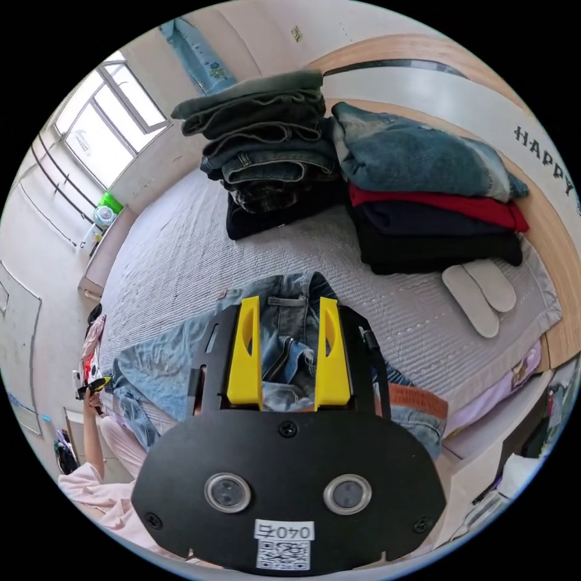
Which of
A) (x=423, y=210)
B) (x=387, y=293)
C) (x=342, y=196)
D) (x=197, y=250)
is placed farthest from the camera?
(x=197, y=250)

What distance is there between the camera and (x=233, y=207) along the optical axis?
43.6 centimetres

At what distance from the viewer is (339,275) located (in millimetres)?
337

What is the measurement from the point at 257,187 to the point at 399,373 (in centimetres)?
47.1

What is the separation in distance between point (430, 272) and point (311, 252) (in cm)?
26.5

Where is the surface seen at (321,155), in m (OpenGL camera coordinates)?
(0.061, 0.260, -0.246)

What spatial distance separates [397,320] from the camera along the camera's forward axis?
0.260 m

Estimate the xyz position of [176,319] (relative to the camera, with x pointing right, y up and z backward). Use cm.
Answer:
(-35.0, -6.7, -46.2)

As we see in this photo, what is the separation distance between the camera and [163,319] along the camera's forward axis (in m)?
0.485

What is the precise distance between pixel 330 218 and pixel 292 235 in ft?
0.363

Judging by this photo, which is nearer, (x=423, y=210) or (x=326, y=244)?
(x=423, y=210)

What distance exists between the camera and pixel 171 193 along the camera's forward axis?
1293 millimetres

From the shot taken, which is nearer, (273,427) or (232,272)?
(273,427)

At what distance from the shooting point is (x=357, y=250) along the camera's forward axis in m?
0.348

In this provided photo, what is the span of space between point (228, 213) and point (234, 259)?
146 millimetres

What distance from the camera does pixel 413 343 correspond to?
0.235 m

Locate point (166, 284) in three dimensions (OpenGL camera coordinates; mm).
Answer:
(-479, 53, -569)

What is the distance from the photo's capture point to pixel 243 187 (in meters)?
0.337

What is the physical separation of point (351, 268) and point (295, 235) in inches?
7.09

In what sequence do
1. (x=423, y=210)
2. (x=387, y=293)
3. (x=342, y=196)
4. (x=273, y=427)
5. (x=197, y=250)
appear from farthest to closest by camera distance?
(x=197, y=250), (x=342, y=196), (x=387, y=293), (x=423, y=210), (x=273, y=427)

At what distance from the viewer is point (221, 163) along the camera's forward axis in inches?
9.36

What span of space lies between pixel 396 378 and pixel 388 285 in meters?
0.166
